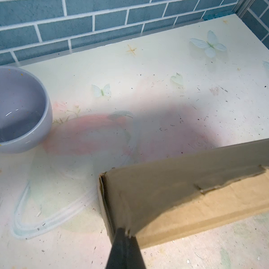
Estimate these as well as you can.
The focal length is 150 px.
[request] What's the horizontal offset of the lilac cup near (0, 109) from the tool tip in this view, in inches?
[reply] Left 8 in
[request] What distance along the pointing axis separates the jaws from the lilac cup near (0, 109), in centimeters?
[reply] 20 cm
